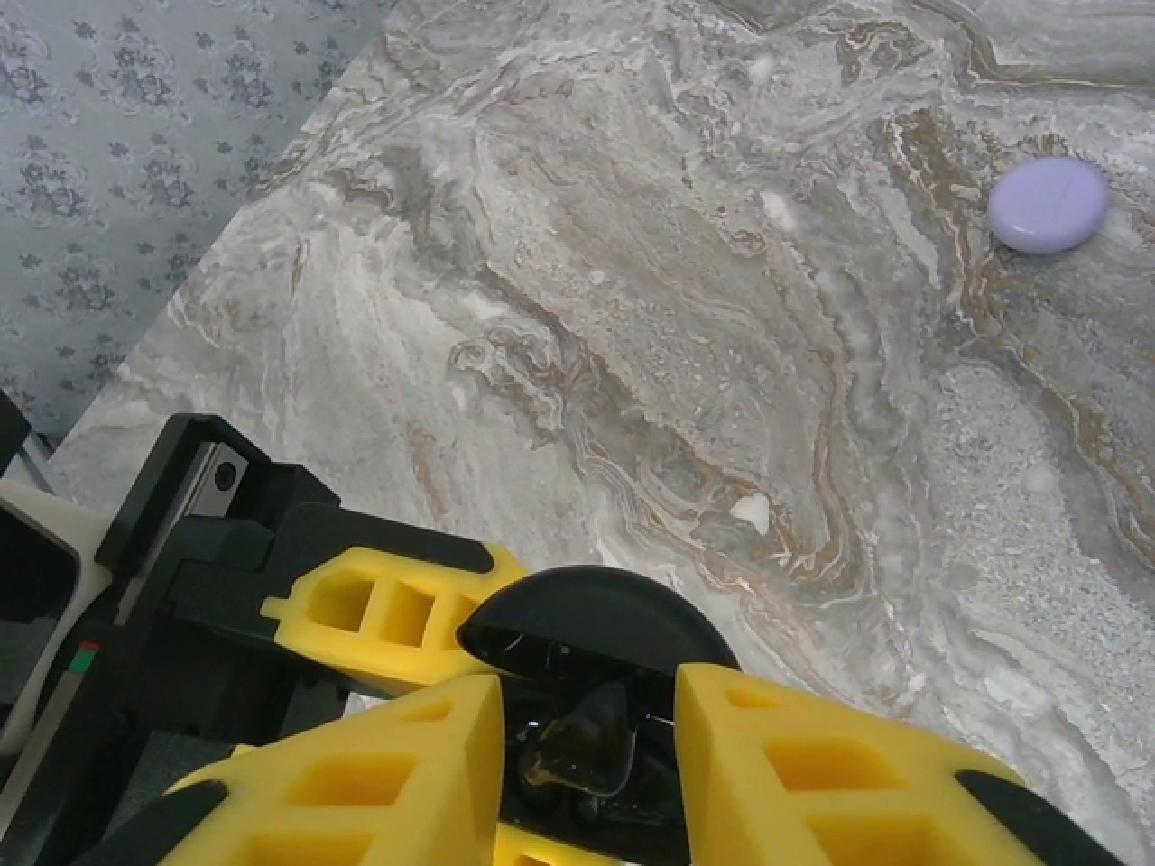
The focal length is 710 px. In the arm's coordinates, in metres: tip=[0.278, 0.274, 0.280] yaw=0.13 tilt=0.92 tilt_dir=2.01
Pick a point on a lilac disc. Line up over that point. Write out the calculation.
Lilac disc: at (1049, 206)
Where the gripper would land: (609, 703)
Gap right in the picture ≈ 0.148 m
Gap up in the picture ≈ 0.224 m
Picture right, in the arm's axes = (cos(yaw), sin(yaw)) = (cos(0.13), sin(0.13)) = (0.992, 0.130)
Picture up, in the arm's axes = (-sin(yaw), cos(yaw)) = (-0.130, 0.992)
Move = gap right × picture right + gap up × picture up = 0.148 × (0.992, 0.130) + 0.224 × (-0.130, 0.992) = (0.118, 0.241) m
New position = tip + move = (0.278, 0.274) + (0.118, 0.241) = (0.396, 0.515) m
Distance to move = √(0.118² + 0.241²) = 0.268 m
Lined up before moving (within 0.02 m)? 0.268 ≥ 0.02, so no
